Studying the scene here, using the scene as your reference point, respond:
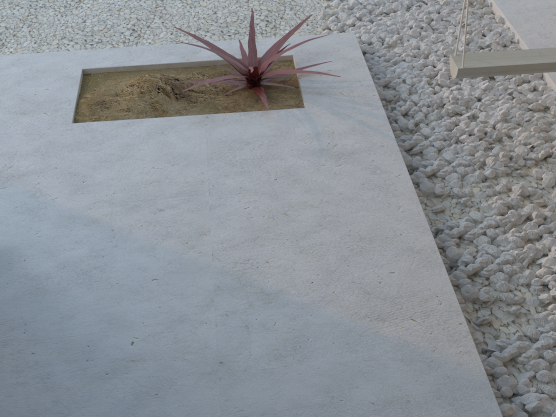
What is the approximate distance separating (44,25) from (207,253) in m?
2.58

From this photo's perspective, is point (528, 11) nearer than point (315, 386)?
No

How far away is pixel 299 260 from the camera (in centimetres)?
301

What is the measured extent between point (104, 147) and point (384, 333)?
1572 mm

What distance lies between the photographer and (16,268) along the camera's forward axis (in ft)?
9.84

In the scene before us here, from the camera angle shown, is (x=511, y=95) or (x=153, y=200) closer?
(x=153, y=200)

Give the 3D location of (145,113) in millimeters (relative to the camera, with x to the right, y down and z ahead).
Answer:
(-582, -413, 3916)

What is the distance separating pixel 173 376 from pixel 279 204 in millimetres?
957

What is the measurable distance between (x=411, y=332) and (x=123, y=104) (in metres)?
1.88

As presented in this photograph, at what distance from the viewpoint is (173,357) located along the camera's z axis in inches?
103

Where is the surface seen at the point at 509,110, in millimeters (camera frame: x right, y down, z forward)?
(1023, -427, 4039)

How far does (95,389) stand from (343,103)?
193 centimetres

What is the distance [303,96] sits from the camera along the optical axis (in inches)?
158

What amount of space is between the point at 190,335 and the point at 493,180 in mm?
1542

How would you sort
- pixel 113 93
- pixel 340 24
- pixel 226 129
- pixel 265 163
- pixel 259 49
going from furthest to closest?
pixel 340 24 → pixel 259 49 → pixel 113 93 → pixel 226 129 → pixel 265 163

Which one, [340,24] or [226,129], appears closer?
[226,129]

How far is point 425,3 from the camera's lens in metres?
5.17

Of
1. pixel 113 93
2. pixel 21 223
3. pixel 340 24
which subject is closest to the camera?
pixel 21 223

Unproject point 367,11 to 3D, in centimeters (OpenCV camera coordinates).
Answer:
(49, -108, 505)

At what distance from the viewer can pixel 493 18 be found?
493cm

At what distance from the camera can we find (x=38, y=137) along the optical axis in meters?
3.77

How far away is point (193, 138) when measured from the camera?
12.2 feet

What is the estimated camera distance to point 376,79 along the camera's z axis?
4347 millimetres
